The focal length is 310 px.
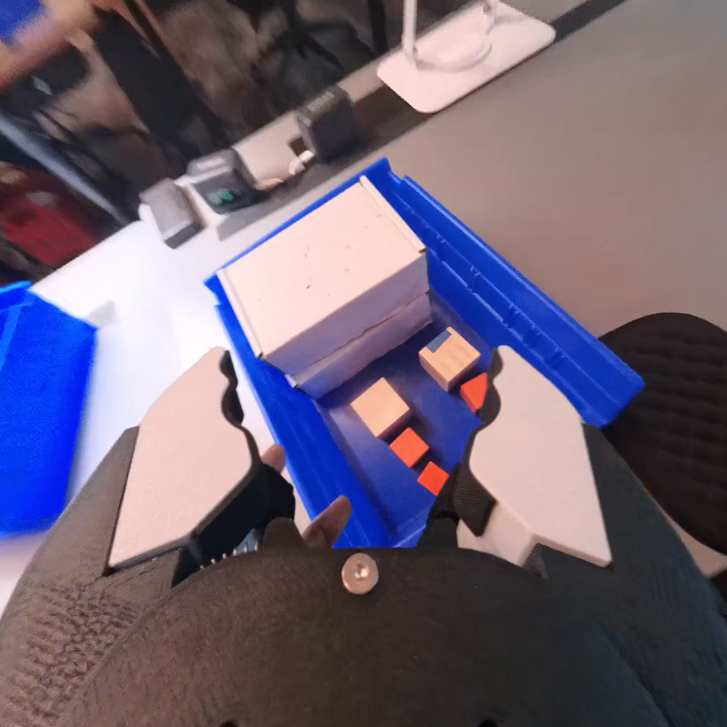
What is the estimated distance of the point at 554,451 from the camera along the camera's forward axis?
0.075 meters

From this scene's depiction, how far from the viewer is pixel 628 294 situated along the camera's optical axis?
296mm

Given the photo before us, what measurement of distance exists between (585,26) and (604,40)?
4.4 centimetres

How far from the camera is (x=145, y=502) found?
2.53 inches

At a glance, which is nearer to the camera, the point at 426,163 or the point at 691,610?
the point at 691,610

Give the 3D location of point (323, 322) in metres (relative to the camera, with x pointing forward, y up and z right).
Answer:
(0.241, 0.033, -0.031)

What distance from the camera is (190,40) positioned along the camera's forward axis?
2357 millimetres

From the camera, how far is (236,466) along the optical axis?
0.234ft

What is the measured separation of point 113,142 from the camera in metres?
2.055

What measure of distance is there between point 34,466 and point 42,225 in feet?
6.337

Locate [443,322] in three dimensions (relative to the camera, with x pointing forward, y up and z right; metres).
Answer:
(0.327, 0.045, 0.086)

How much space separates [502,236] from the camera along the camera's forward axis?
1.150 ft

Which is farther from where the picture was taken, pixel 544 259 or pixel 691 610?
pixel 544 259

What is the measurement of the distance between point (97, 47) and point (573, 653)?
211.8 cm

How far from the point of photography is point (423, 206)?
0.891ft

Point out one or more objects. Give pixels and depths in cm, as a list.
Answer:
- grey table [590,157]: 35.9 cm
- blue bin [515,298]: 23.2 cm

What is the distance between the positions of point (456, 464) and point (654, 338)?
20.1cm

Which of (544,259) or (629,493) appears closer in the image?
(629,493)
